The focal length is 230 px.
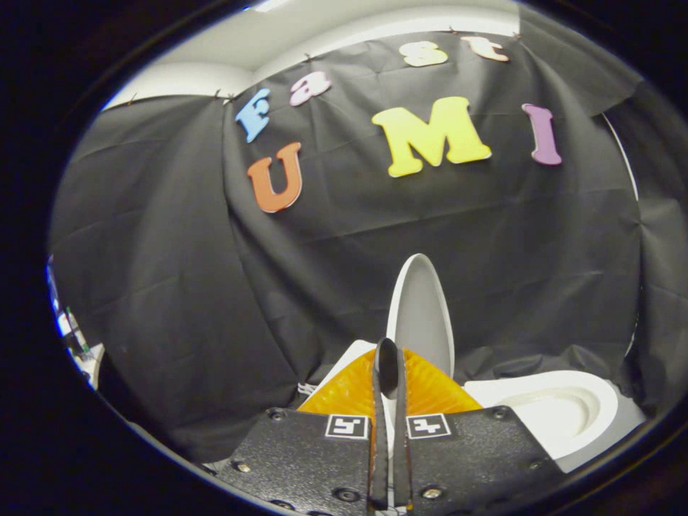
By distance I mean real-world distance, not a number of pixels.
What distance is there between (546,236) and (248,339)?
5.348ft

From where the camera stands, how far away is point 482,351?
2.970 ft

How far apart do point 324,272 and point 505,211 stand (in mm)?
861

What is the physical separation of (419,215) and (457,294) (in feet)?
1.368

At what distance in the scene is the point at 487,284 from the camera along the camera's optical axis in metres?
0.823

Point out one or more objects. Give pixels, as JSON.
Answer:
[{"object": "black cloth wall", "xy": [164, 287]}]

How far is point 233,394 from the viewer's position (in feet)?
3.368

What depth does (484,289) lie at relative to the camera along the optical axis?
83.4cm

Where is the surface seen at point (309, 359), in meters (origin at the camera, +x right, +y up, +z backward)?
(-0.246, -0.713, -1.304)

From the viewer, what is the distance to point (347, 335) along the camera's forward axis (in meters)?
1.172

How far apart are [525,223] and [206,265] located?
152.8 cm

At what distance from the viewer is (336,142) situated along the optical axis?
90.9cm

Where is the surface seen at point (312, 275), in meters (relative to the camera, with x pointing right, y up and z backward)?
(-0.160, -0.098, -1.138)

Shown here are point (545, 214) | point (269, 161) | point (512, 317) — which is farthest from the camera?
point (269, 161)

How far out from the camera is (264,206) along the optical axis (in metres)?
1.133

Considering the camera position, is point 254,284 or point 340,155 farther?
point 254,284

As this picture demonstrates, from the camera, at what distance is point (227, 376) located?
104.9 cm

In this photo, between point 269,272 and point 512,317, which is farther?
point 269,272
